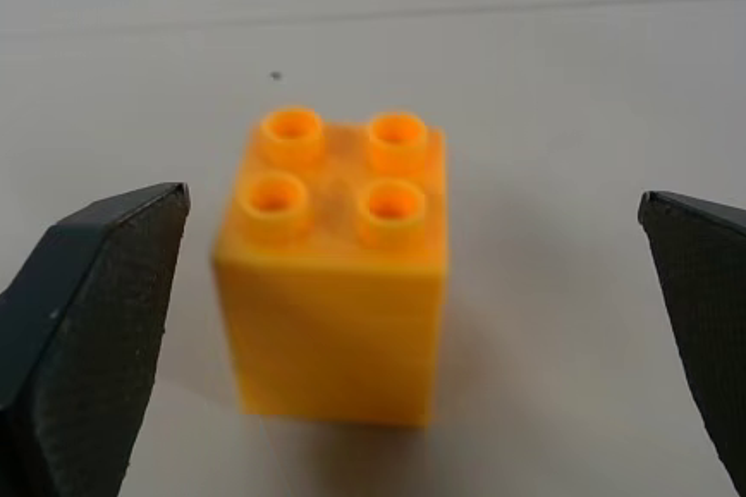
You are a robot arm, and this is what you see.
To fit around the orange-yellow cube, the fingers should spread 3.4cm.
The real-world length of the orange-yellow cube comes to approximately 5.2cm.
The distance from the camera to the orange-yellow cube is 9.9cm.
